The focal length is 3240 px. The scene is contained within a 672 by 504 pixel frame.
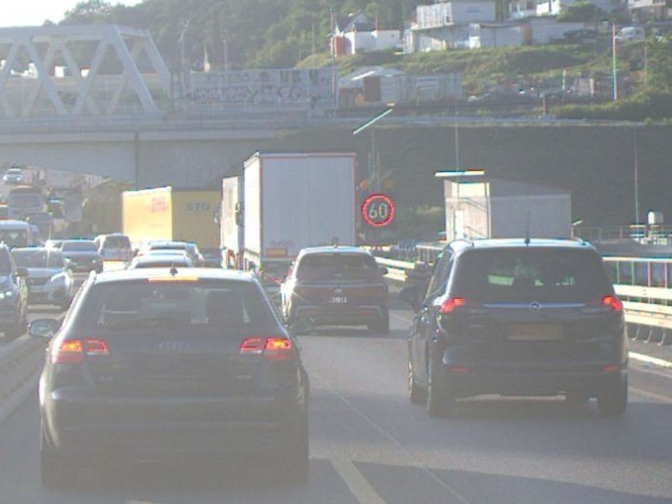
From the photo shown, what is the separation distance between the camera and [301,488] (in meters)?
20.3

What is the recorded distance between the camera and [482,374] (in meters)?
28.2

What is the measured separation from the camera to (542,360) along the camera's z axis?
28428mm

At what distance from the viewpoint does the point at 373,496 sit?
20024 millimetres

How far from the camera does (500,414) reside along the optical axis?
28437mm

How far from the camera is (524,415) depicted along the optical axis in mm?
29067

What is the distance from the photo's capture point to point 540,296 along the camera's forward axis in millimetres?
28508

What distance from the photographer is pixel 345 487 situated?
66.6 ft

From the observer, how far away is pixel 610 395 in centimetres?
2922
